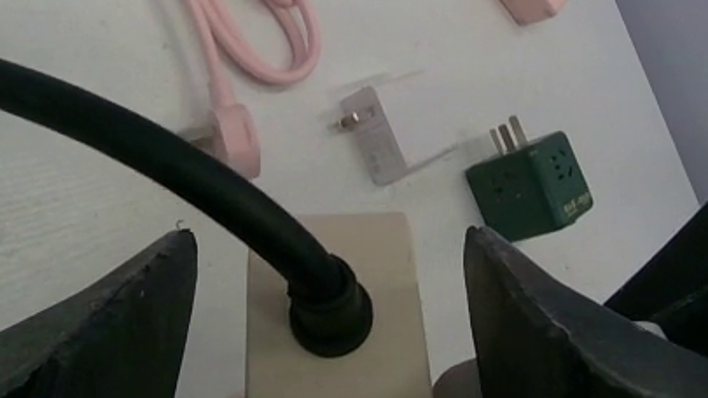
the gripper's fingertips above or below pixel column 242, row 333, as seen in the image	above
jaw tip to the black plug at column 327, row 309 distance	5 centimeters
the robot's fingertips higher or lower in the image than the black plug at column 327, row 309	higher
